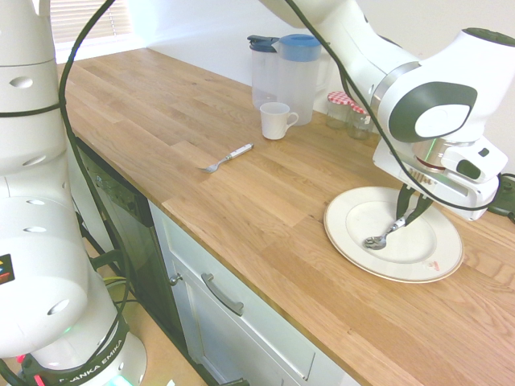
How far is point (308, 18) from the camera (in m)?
0.288
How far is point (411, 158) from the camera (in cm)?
53.3
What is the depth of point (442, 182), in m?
0.504
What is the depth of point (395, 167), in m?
0.565
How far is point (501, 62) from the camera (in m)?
0.369
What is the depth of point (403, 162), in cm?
54.7
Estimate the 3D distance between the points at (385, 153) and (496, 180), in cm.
17.0
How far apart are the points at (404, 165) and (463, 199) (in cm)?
10.6
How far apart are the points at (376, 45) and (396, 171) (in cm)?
22.6
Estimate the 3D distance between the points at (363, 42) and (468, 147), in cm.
21.0
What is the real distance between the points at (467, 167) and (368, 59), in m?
0.208
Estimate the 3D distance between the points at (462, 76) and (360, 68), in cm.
12.8
